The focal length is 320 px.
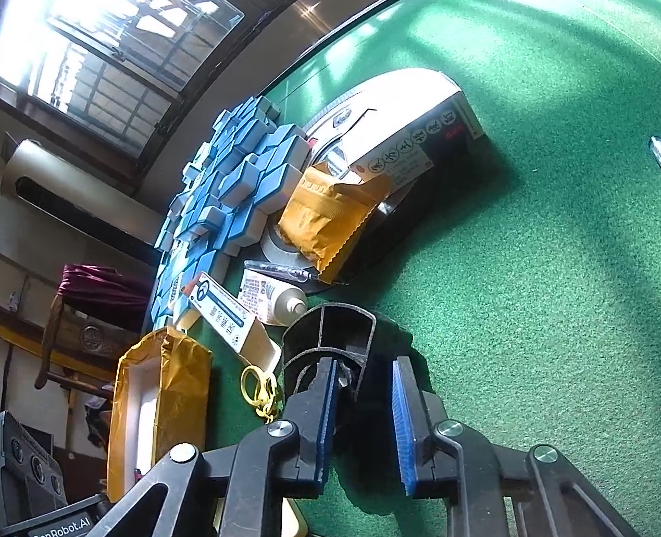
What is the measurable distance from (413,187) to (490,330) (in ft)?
0.33

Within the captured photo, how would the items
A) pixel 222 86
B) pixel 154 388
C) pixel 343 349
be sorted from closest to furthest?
pixel 343 349, pixel 154 388, pixel 222 86

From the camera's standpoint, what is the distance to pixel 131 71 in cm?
114.3

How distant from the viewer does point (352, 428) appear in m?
0.12

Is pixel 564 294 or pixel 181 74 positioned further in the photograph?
pixel 181 74

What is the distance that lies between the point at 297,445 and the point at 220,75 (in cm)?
148.8

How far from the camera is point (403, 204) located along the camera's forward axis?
183mm

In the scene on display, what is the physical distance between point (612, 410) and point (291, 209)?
20.8cm

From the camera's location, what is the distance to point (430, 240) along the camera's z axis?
0.16m

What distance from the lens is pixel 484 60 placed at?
0.615 ft

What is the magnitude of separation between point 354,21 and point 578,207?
1.791 ft

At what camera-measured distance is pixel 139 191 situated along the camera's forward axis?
66.03 inches

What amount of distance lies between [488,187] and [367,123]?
0.08 metres

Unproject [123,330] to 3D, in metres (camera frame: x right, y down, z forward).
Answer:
(-0.759, 0.209, 0.973)

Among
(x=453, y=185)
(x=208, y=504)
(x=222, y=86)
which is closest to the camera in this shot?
(x=208, y=504)

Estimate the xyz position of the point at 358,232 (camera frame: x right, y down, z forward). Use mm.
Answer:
(15, -20, 174)

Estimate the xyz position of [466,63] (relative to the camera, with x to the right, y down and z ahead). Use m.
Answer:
(0.103, -0.167, 0.201)

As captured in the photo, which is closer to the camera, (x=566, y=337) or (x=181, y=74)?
(x=566, y=337)

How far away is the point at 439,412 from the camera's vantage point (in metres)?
0.08

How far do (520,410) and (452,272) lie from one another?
0.07 m

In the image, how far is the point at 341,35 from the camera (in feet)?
1.53

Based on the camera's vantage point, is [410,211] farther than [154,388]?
No

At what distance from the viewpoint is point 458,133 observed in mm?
158
